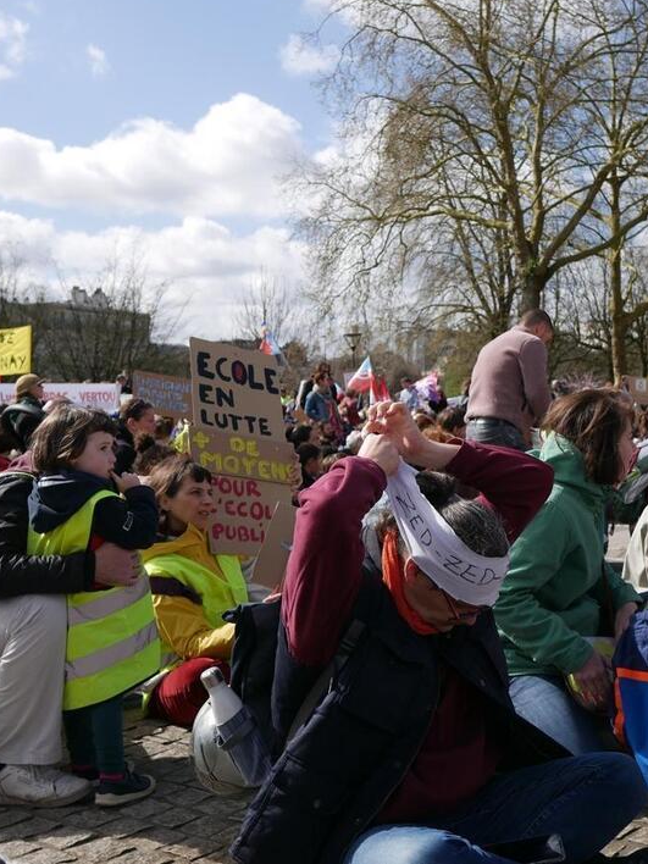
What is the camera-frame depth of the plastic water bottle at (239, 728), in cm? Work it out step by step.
Opposite edges: (201, 675), (264, 777)
Actual span parallel to the image plane ~ 30.3 cm
Apparent span = sqrt((264 - 201)**2 + (777 - 675)**2) = 120 px
Focal length ~ 1140 px
Distance = focal length * actual span / apparent span = 1140 * 30.3 / 120 = 287.9 cm
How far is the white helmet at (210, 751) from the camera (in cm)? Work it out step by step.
Opposite edges: (201, 706), (241, 793)
Actual span parallel to the image plane ~ 25.3 cm
Apparent span = sqrt((241 - 201)**2 + (793 - 706)**2) = 96 px
Distance = focal length * actual span / apparent span = 1140 * 25.3 / 96 = 300.4 cm
